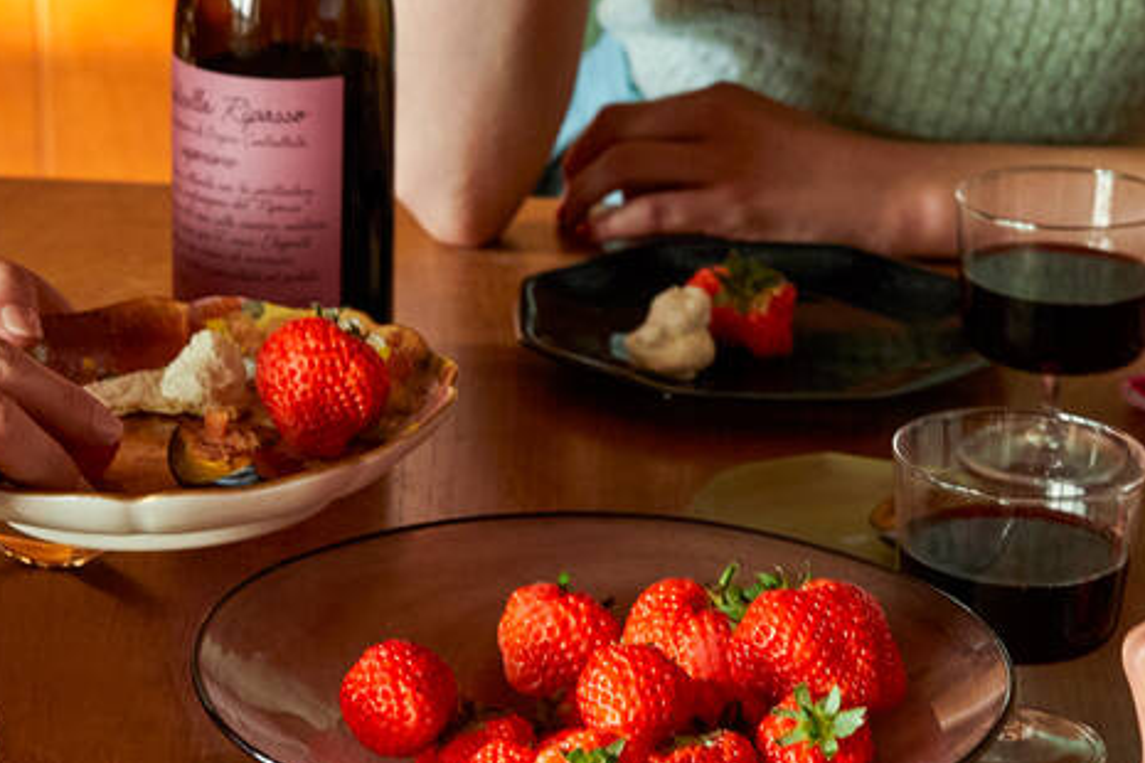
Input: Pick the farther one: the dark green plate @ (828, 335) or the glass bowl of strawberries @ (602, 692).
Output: dark green plate
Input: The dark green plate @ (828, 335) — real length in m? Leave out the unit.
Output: 0.18
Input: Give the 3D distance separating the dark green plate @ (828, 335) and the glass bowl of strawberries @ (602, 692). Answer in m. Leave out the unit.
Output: 0.46
